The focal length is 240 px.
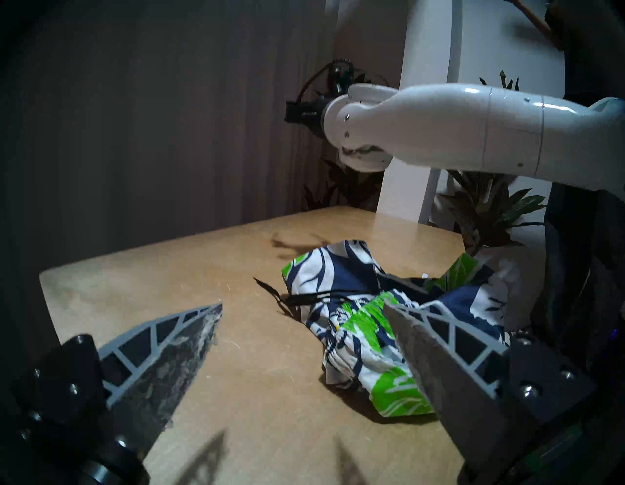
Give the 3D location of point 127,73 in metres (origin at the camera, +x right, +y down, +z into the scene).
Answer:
(-0.662, -0.611, 0.701)

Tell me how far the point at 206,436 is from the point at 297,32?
1.800 meters

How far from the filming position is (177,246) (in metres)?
0.486

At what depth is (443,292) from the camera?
10.91 inches

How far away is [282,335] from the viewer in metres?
0.283

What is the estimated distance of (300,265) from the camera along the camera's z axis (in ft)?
1.082

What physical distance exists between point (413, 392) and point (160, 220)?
1.127 metres

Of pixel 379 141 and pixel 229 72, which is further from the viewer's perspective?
pixel 229 72

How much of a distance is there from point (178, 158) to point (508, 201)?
1.594 meters

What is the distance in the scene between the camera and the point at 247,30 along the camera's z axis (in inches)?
39.75

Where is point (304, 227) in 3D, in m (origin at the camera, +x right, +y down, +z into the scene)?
(-0.013, -0.044, 0.750)

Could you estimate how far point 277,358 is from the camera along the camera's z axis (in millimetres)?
247

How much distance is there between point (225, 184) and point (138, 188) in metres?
0.422

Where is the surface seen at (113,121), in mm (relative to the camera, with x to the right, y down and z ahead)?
(-704, -432, 727)

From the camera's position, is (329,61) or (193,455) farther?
(329,61)

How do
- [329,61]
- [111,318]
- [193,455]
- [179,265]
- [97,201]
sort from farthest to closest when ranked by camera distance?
[329,61] → [97,201] → [179,265] → [111,318] → [193,455]

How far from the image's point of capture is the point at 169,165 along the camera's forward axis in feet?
3.154

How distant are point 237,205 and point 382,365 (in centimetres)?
124.0

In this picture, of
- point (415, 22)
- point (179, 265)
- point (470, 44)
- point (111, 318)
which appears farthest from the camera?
point (470, 44)

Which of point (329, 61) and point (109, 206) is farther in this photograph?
point (329, 61)

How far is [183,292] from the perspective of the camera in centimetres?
33.4

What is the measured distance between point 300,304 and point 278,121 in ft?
4.363

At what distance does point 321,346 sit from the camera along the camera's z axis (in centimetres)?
27.4
